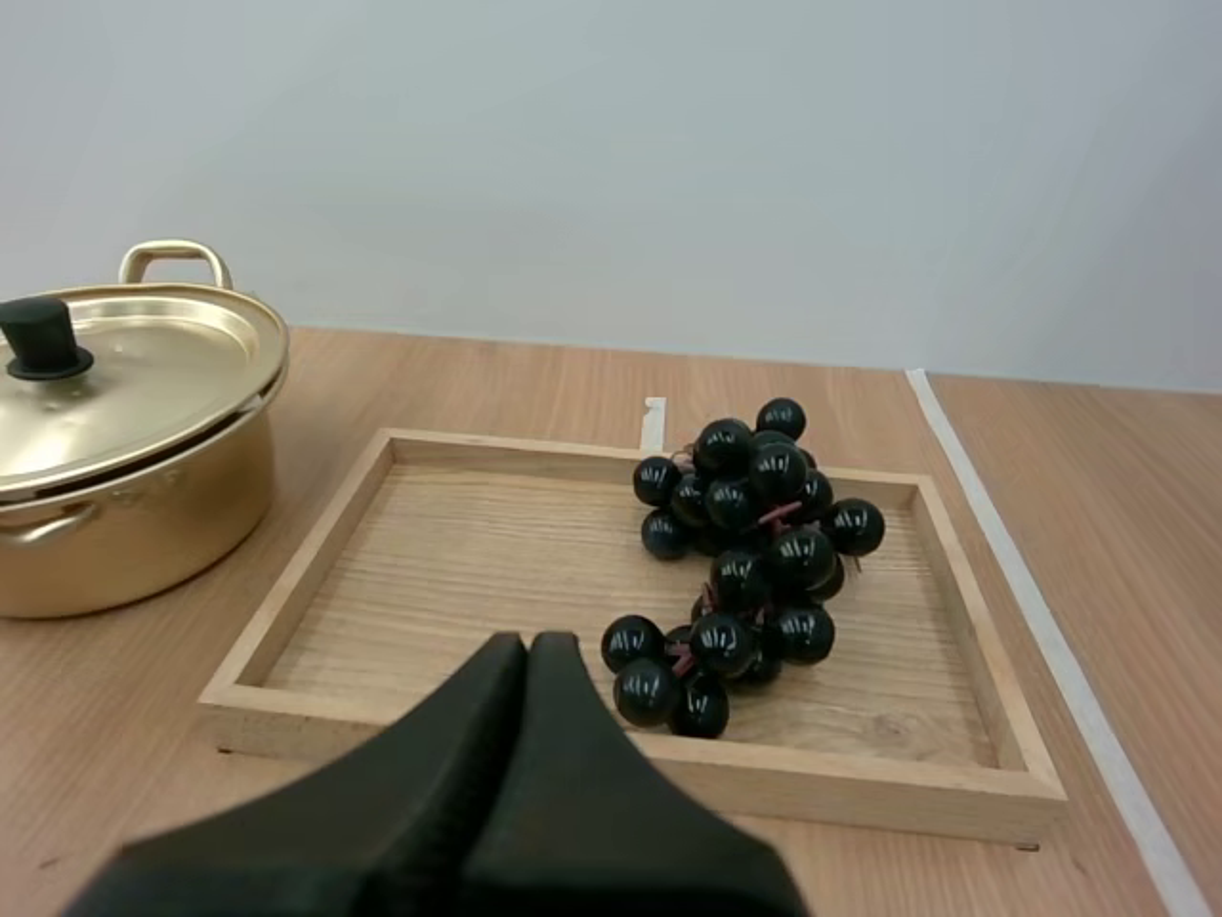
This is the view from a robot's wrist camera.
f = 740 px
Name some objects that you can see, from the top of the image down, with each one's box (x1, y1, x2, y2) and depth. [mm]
- gold metal pot: [0, 241, 288, 617], 247 mm
- black grape bunch: [601, 397, 886, 739], 253 mm
- wooden tray: [200, 430, 1065, 844], 249 mm

